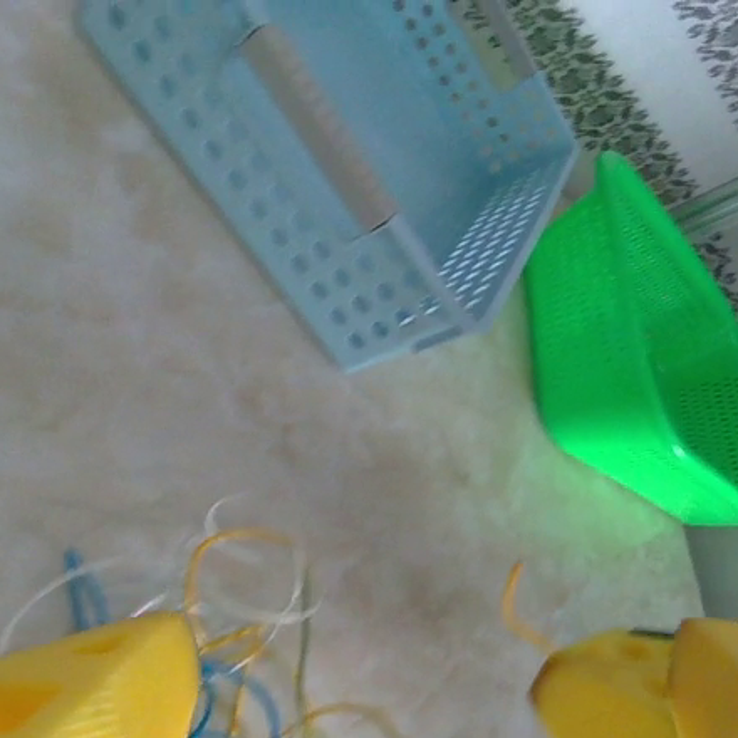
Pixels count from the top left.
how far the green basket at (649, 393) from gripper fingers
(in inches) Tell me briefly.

About 13.5 inches straight-line.

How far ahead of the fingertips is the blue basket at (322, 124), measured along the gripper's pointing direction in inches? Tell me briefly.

The blue basket at (322, 124) is 7.6 inches ahead.

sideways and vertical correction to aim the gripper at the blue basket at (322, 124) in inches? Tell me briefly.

Approximately 1.6 inches left and 2.3 inches up.

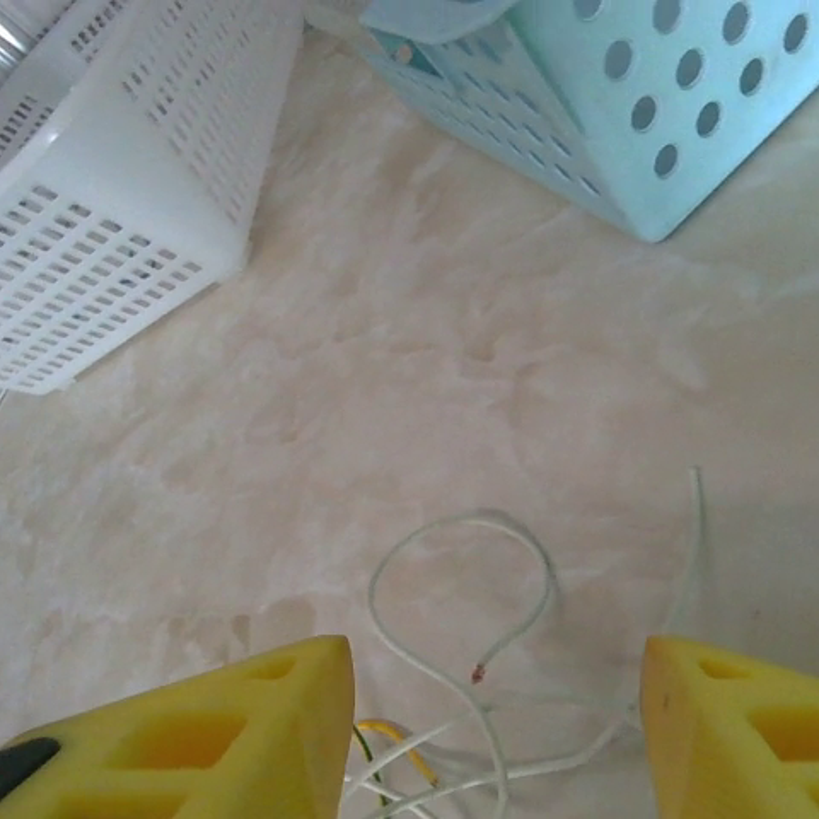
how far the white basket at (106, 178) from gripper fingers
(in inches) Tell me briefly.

About 10.8 inches straight-line.

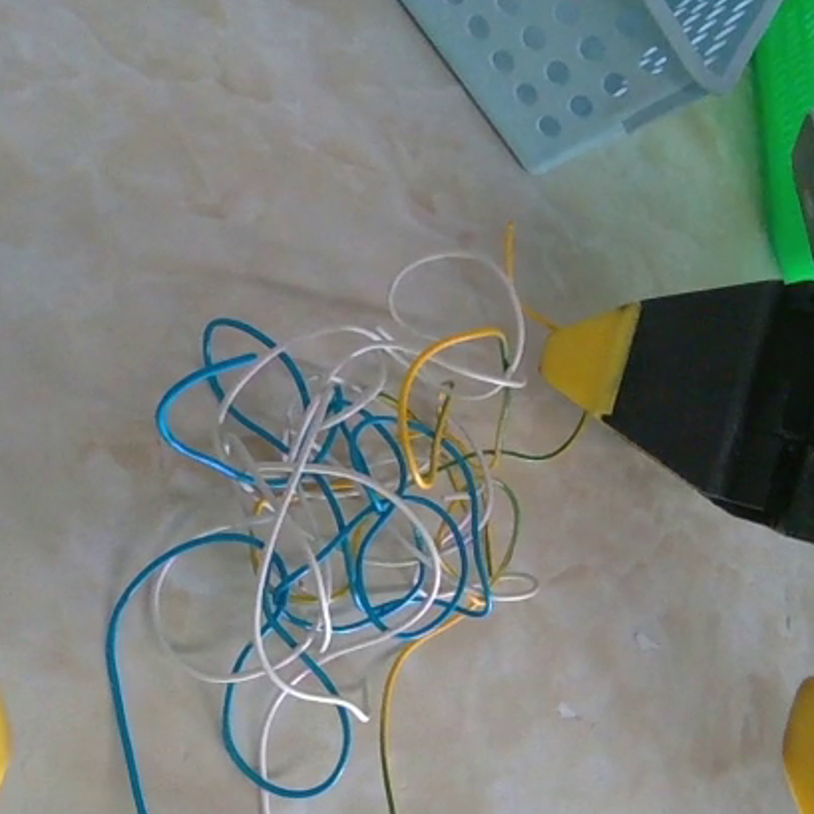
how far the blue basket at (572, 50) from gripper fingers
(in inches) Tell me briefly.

About 9.7 inches straight-line.

